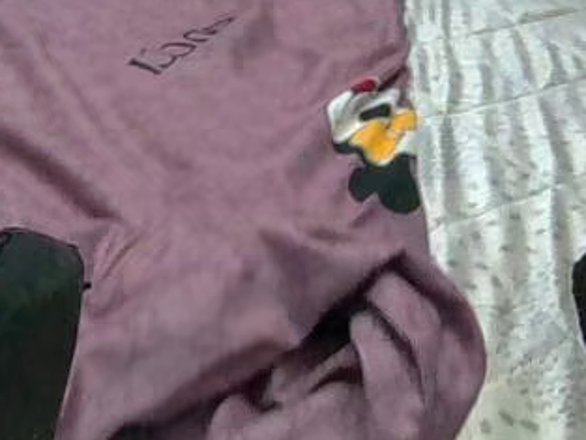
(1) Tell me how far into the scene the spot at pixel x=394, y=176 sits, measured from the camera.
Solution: 0.430 meters
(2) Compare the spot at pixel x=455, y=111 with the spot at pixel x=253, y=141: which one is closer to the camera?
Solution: the spot at pixel x=253, y=141
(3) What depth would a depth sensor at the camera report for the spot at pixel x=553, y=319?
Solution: 0.402 meters
